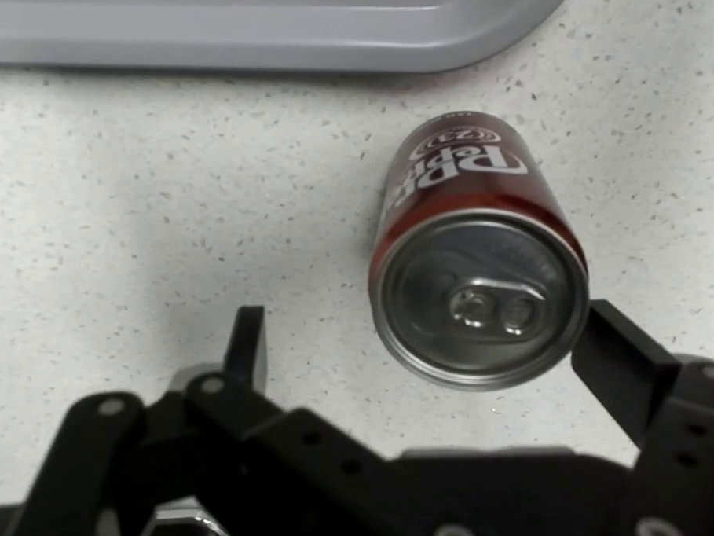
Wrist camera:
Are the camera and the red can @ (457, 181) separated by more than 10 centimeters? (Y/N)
Y

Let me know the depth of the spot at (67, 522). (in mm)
About 76 millimeters.

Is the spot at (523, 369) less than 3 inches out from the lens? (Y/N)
N

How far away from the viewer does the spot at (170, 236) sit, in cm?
Roughly 25.7 centimeters from the viewpoint.

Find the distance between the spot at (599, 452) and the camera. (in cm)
Its depth is about 31.5 centimeters.

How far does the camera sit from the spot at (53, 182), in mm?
About 244 millimeters.

